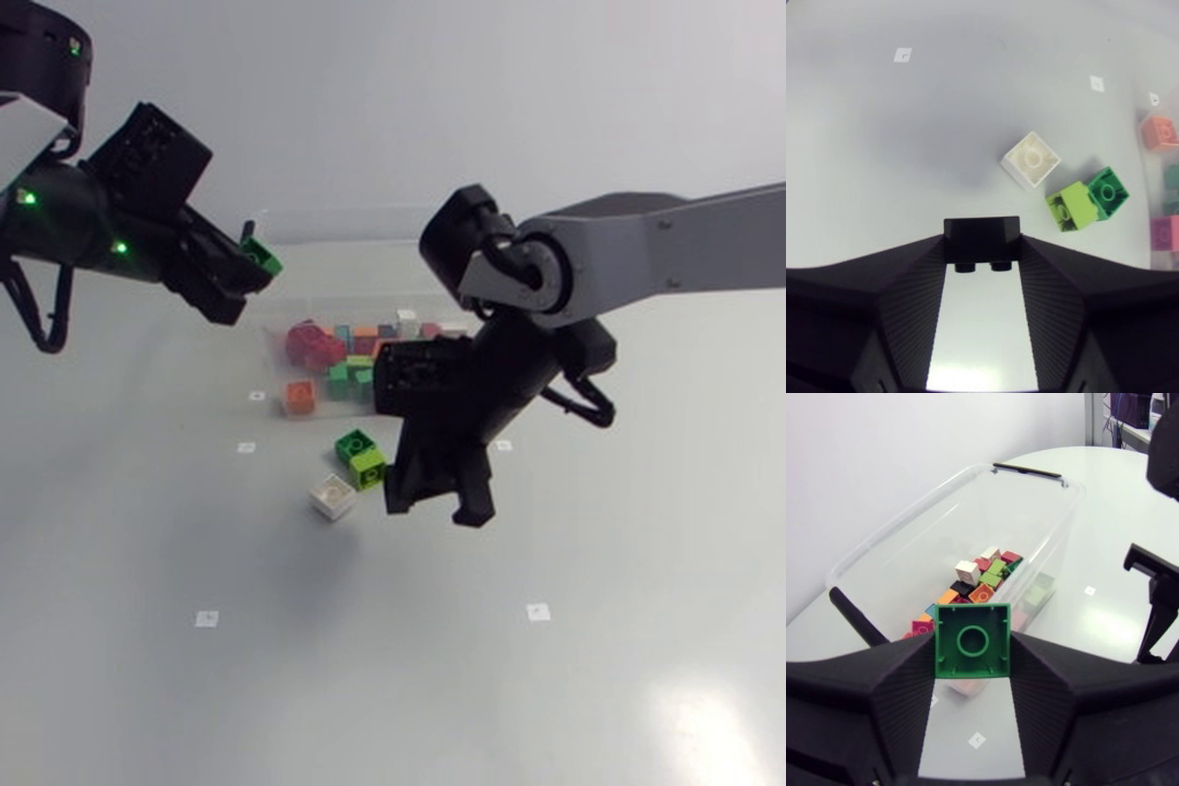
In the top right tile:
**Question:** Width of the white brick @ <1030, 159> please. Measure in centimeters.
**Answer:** 3.6 cm

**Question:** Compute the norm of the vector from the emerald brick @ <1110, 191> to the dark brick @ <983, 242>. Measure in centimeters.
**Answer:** 14.0 cm

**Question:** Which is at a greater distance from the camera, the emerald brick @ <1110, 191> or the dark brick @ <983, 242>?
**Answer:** The emerald brick

